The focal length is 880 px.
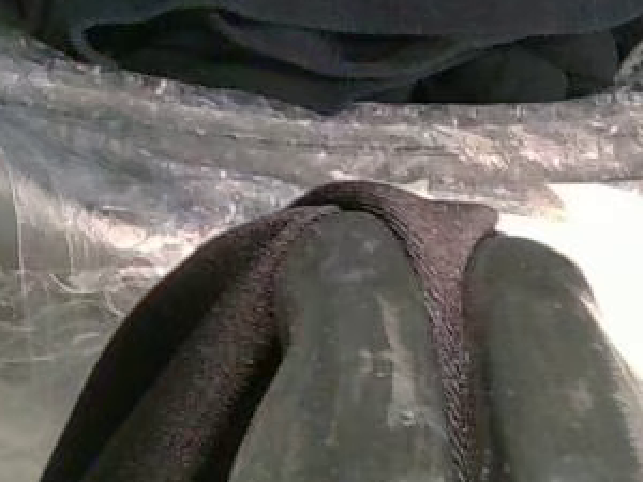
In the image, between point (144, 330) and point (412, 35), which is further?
point (412, 35)

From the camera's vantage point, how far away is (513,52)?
27.8cm

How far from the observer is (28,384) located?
0.15 metres

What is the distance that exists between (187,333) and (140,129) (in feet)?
0.30

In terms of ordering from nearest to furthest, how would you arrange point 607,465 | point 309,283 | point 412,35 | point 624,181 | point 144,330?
point 607,465 < point 309,283 < point 144,330 < point 624,181 < point 412,35

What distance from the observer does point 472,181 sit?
7.56 inches

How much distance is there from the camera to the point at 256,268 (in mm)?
89

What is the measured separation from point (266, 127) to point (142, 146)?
30 millimetres

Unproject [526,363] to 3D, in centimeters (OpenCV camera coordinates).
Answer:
(1.6, 0.9, 6.6)

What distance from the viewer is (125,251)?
0.490ft

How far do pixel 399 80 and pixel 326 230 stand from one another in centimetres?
17.6

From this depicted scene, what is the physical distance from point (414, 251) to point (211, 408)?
0.078ft

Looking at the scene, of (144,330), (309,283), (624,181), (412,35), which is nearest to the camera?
(309,283)

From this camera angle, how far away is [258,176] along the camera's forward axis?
0.603ft

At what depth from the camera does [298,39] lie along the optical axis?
24.6 cm

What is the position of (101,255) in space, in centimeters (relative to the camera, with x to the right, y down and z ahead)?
(-3.7, 0.2, 14.8)

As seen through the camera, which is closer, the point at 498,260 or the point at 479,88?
the point at 498,260

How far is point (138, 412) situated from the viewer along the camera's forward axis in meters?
0.08

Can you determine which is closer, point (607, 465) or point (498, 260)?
point (607, 465)

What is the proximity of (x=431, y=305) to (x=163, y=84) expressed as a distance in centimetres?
14.2

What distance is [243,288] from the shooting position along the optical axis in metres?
0.09

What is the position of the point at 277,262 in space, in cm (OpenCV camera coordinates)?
(-0.4, 0.2, 8.8)

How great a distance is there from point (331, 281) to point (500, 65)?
21.7 cm
